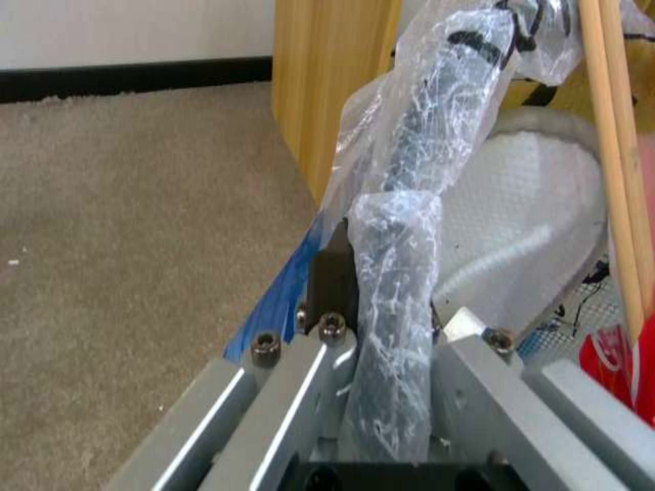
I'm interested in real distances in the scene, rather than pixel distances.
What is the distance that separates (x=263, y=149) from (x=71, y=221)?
366 mm

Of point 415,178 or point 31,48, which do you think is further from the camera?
point 31,48

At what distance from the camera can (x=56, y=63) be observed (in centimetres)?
68.4

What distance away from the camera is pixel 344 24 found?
0.474 metres

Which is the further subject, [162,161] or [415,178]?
[162,161]

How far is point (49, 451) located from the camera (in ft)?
1.189

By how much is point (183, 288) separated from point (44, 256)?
0.217 m

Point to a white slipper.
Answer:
[525, 231]

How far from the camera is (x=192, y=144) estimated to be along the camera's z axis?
27.57 inches

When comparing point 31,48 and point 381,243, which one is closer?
point 381,243

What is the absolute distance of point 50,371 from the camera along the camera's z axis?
1.342 ft

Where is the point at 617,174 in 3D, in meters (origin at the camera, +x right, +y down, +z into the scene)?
(0.114, -0.022, 0.128)

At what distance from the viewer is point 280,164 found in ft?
2.340

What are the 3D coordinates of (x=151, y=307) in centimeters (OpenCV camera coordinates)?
(-25.4, 6.3, 47.8)

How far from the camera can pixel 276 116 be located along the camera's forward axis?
76.9 cm

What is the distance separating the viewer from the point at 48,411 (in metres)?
0.384

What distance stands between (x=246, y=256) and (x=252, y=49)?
1.580 ft

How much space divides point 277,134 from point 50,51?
477 mm
